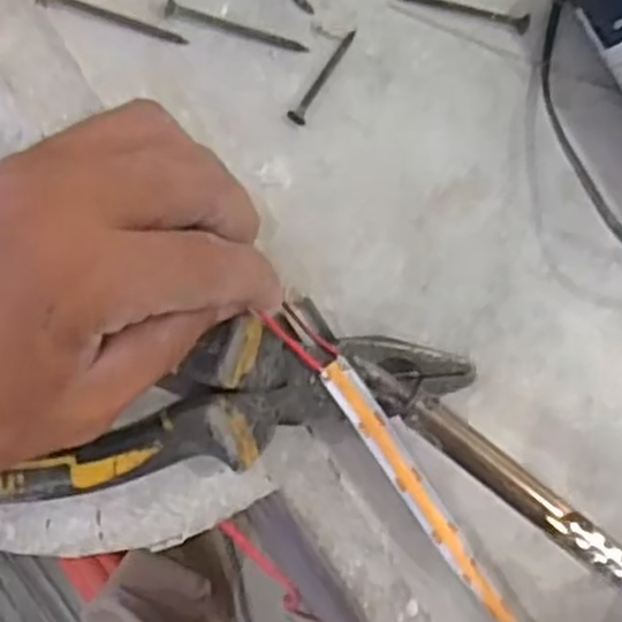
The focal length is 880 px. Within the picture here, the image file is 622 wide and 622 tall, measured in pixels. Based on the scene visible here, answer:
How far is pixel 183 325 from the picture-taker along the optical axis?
24.7cm

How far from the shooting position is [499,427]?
0.322m

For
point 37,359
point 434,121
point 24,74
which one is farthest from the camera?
point 434,121

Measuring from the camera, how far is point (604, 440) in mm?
330

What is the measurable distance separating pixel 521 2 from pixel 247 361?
0.156 m

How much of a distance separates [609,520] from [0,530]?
21.6 centimetres

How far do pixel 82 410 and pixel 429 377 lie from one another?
11.5 cm

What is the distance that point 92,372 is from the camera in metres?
0.228

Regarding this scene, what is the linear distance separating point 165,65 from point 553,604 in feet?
0.764

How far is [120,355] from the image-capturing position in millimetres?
235

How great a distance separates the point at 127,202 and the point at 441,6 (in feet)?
0.494

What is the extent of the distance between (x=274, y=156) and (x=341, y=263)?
0.140 ft

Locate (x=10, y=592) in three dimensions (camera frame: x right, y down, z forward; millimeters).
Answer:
(-360, 338, 1019)

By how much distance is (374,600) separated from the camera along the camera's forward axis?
1.010ft

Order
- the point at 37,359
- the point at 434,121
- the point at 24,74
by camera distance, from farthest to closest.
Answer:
the point at 434,121
the point at 24,74
the point at 37,359

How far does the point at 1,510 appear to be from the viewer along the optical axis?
10.91 inches

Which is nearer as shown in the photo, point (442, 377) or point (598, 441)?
point (442, 377)

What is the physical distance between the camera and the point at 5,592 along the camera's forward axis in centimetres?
101.7

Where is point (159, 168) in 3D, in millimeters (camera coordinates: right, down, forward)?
(-38, -35, 218)

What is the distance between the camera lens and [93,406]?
231mm

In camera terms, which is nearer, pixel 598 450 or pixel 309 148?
pixel 309 148

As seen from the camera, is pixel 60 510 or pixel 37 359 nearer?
pixel 37 359

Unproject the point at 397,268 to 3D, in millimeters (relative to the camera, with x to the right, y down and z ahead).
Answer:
(29, -14, 309)
